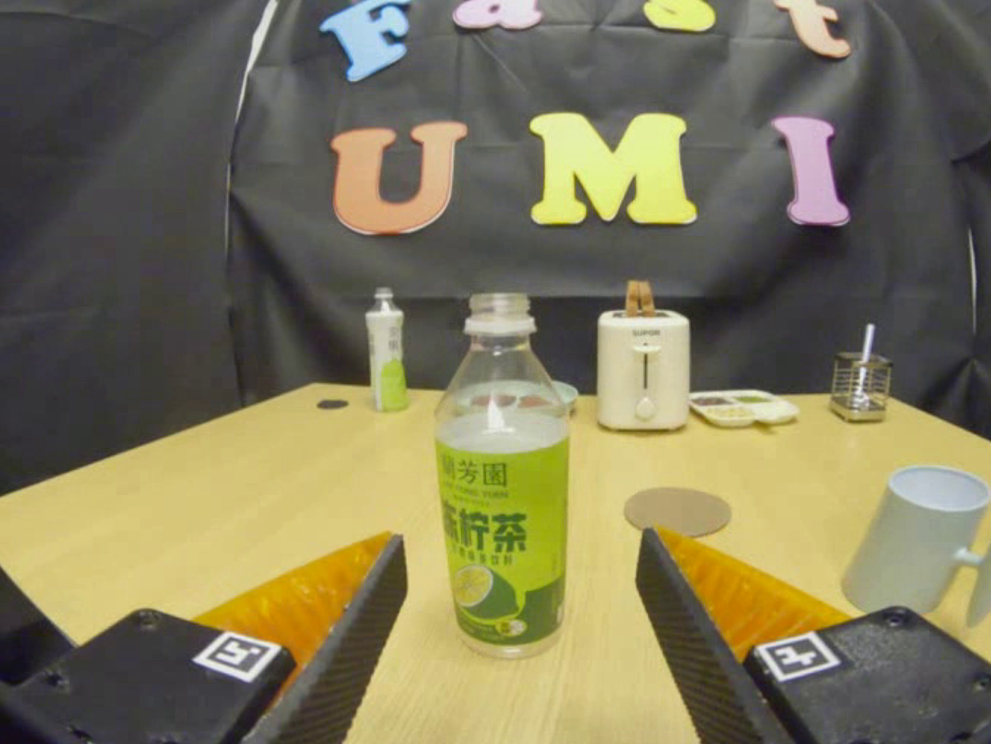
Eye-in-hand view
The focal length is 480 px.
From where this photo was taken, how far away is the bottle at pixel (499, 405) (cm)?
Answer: 17.9cm.
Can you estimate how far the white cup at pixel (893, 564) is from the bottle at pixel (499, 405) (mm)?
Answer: 239mm.
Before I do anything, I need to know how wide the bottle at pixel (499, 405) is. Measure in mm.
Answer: 51mm.
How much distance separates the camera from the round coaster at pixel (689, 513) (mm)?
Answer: 350mm.
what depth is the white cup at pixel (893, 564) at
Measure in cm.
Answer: 17.4cm.
